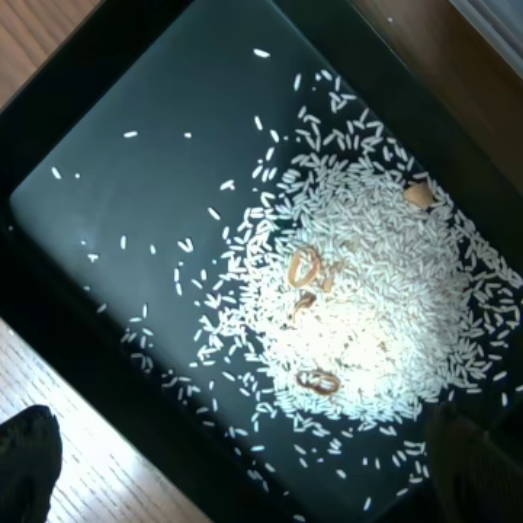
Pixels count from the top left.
| the black tray @ 10,218 offset left or right | Left: 11 centimeters. |
| end effector to the black tray @ 10,218 axial | 14 centimeters. |
